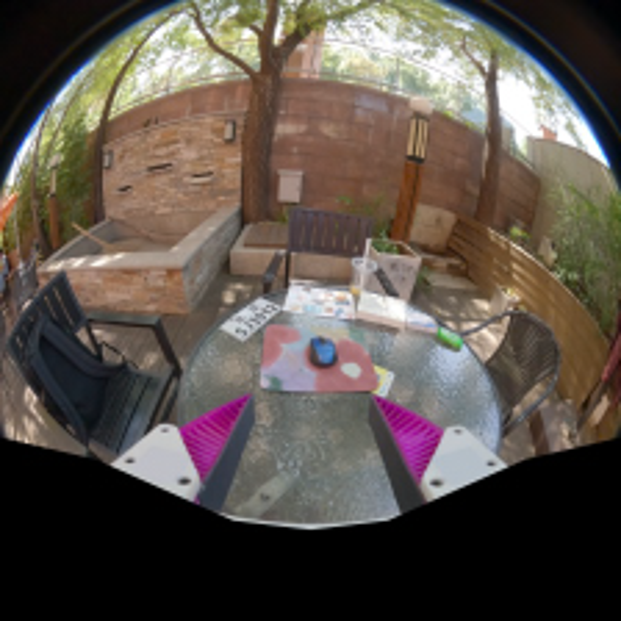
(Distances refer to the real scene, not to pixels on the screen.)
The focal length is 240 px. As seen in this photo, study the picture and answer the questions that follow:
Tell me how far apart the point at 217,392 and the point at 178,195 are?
11.053 ft

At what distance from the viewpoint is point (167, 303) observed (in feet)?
5.487

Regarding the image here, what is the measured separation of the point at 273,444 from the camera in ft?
1.226

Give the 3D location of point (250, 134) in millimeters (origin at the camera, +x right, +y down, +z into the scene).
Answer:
(-734, -2146, 2323)

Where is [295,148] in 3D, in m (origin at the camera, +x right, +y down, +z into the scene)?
(-0.213, -2.200, 2.773)

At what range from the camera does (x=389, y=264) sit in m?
1.852

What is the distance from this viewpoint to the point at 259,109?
2.111 m

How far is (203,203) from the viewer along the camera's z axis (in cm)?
289.5

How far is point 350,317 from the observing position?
69.4 centimetres

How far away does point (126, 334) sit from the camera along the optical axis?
147.4cm

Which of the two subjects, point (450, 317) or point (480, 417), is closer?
point (480, 417)

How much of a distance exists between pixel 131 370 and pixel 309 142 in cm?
327.6

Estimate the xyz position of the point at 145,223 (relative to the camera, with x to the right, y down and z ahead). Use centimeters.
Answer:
(-254.2, -133.1, 290.2)

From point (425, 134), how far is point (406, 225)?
1011 millimetres

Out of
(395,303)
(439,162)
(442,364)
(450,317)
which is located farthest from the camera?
(439,162)

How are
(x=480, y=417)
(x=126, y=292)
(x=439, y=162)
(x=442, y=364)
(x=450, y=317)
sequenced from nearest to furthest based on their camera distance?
(x=480, y=417)
(x=442, y=364)
(x=126, y=292)
(x=450, y=317)
(x=439, y=162)

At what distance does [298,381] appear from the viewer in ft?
1.616

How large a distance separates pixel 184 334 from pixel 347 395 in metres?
1.467

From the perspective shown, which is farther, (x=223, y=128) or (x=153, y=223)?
(x=153, y=223)

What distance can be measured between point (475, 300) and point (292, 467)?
2.985m

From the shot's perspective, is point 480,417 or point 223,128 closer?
point 480,417

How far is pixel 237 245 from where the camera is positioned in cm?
235.1

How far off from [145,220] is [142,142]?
1.286 m
